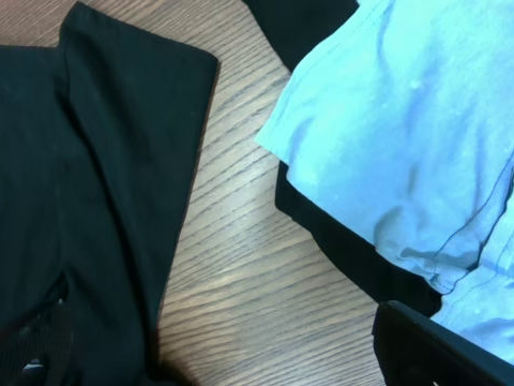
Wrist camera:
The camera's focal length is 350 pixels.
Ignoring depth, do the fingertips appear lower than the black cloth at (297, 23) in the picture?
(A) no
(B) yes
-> (B)
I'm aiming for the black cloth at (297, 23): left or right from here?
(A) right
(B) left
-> (A)
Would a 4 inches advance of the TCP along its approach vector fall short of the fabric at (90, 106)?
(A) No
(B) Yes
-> (B)
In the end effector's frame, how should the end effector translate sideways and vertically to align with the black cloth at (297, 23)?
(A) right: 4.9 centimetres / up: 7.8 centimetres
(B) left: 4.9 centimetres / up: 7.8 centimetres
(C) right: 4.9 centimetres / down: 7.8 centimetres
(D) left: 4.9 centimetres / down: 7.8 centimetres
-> (A)
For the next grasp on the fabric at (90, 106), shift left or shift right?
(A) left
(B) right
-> (A)
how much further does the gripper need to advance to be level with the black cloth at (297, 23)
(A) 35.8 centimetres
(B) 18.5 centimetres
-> (B)
